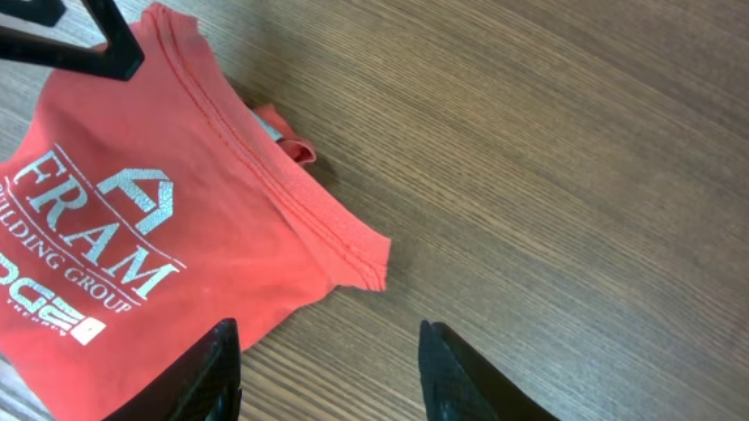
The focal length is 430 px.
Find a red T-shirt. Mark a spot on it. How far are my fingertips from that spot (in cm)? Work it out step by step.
Where the fingertips would meet: at (338, 340), depth ≈ 9.5 cm
Red T-shirt: at (150, 226), depth ≈ 24.9 cm
Forward = object depth - fingertip depth = 24.9 - 9.5 = 15.4 cm
Right of the fingertips ≈ -11.1 cm
Down from the fingertips ≈ -1.0 cm
Distance = √(forward² + right² + down²) = √(15.4² + (-11.1)² + (-1.0)²) = 19.0 cm
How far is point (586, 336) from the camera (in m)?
0.273
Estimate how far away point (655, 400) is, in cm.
26.8
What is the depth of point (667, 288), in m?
0.279
